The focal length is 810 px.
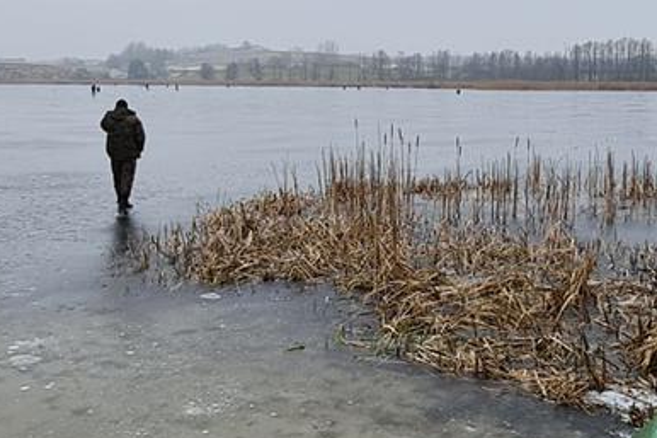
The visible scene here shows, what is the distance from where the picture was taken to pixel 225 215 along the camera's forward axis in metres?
10.9

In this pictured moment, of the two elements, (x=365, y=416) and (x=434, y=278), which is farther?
(x=434, y=278)

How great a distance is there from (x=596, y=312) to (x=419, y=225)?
4.13 metres

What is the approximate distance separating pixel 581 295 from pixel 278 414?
3.67 meters

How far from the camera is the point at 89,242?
10.6 m

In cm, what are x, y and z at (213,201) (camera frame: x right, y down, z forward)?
(-197, -29, 1382)

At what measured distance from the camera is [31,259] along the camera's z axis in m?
9.62

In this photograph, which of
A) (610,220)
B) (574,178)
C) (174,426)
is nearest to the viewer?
(174,426)

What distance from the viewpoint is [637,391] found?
5.75 meters

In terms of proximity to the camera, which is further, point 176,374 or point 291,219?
point 291,219

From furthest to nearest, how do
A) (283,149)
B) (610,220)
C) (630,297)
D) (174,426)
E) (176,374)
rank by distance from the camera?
(283,149), (610,220), (630,297), (176,374), (174,426)

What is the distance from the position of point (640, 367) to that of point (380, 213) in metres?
4.43

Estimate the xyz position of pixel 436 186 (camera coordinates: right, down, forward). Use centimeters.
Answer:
(190, -57, 1419)

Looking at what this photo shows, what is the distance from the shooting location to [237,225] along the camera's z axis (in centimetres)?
1022

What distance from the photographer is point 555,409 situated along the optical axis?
543 cm

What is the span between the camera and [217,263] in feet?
29.3

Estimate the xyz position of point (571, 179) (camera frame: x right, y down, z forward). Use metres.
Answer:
(4.46, -0.72, 14.88)

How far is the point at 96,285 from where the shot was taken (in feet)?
27.7

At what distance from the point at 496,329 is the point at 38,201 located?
9642 mm

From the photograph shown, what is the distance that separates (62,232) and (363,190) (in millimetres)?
4288

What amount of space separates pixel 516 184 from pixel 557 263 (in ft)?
15.6

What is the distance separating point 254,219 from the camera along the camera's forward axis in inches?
425
